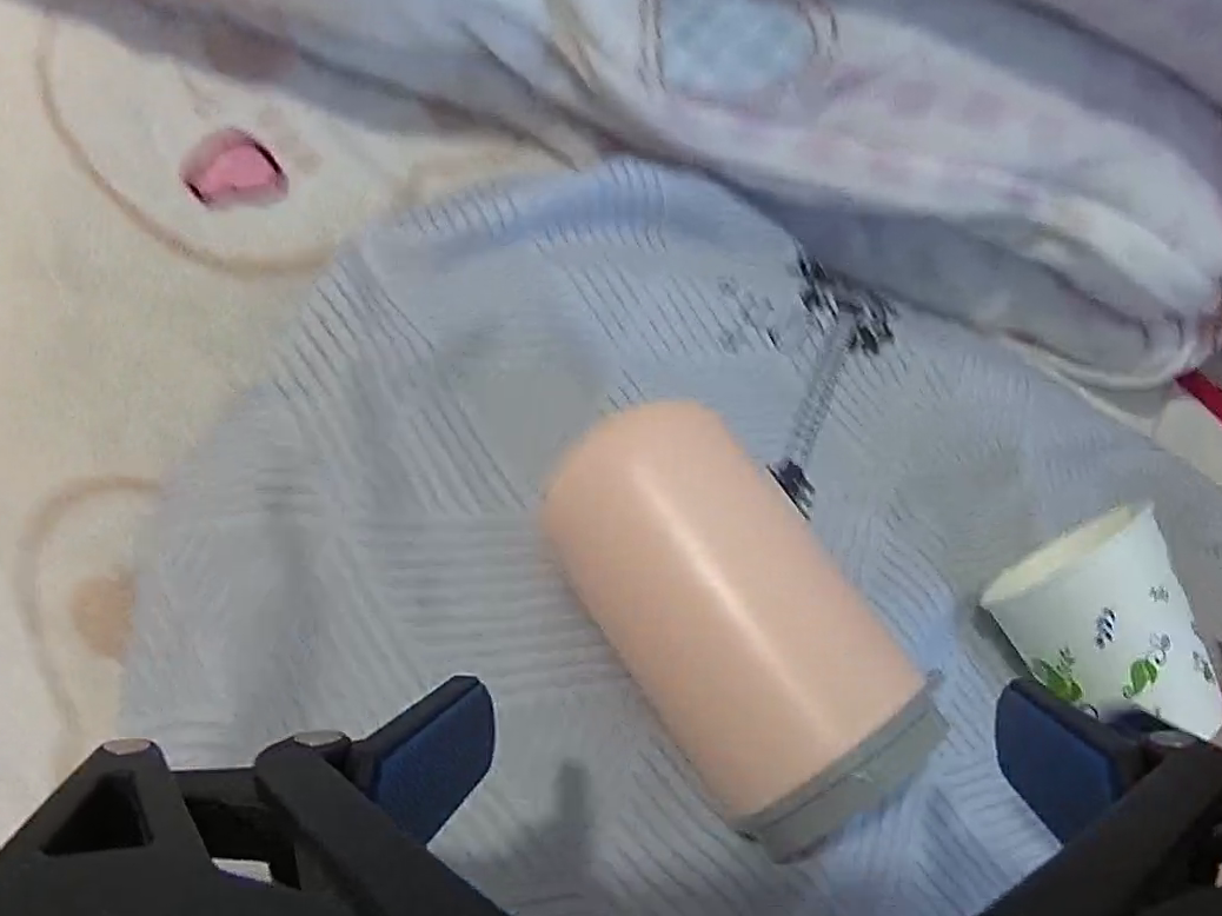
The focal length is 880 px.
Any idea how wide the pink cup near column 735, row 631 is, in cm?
5.7 centimeters

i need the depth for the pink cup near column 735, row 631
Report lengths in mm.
202 millimeters

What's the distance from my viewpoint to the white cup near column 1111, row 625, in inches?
10.1 inches

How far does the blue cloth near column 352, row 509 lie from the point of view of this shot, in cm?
22.8 centimeters

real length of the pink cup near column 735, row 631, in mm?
116 millimeters

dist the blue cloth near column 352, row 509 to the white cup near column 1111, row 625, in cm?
22.9 centimeters

